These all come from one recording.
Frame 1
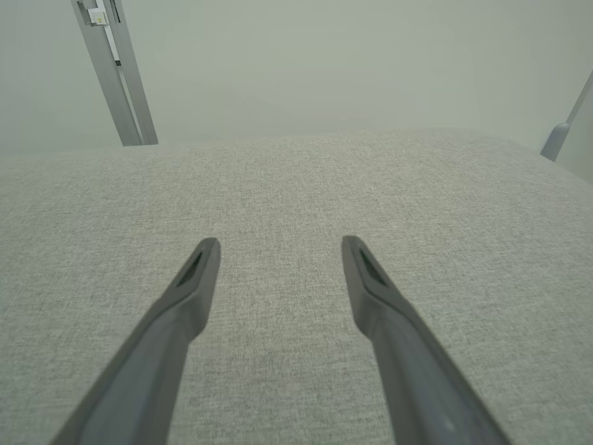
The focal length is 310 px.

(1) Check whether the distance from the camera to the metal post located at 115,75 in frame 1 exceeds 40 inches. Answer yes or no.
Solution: no
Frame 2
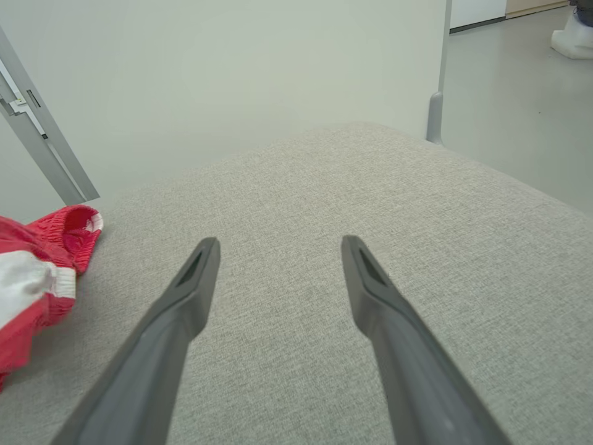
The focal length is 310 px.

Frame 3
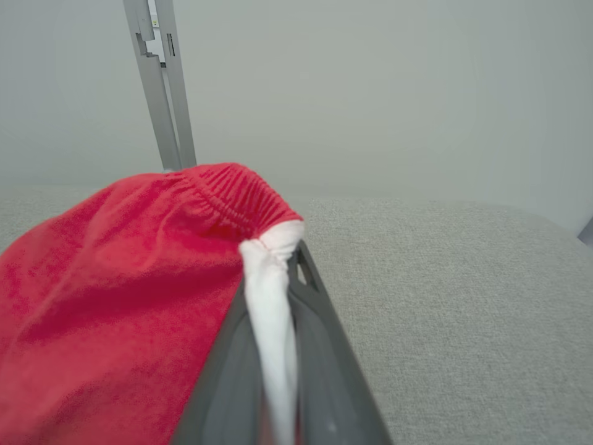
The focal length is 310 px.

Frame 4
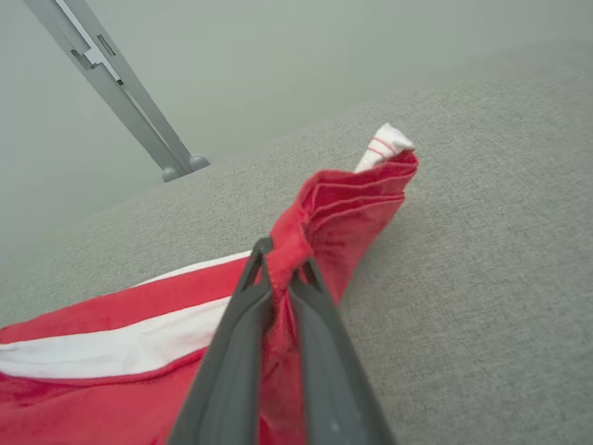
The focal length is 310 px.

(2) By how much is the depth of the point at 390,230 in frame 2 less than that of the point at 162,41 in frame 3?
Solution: 9.7 inches
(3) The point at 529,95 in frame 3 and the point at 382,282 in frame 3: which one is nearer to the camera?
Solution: the point at 382,282 in frame 3
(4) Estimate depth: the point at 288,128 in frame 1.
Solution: 25.7 inches
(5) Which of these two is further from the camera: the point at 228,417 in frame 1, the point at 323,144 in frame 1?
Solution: the point at 323,144 in frame 1
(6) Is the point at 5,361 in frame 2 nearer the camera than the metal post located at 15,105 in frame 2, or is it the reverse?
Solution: the point at 5,361 in frame 2
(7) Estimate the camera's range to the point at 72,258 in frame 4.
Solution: 11.7 inches
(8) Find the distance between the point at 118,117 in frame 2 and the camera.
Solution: 24.4 inches
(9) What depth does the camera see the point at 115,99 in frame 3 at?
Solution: 22.1 inches
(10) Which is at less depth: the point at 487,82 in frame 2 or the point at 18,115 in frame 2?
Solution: the point at 18,115 in frame 2
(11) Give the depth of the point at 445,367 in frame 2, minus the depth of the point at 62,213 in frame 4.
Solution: -24.6 inches
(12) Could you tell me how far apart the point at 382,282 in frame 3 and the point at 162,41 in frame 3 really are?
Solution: 21.0 inches
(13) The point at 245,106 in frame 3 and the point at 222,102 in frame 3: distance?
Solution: 1.7 inches
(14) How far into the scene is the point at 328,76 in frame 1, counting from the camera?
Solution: 23.7 inches
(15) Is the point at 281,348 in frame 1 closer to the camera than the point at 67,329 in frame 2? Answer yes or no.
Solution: yes
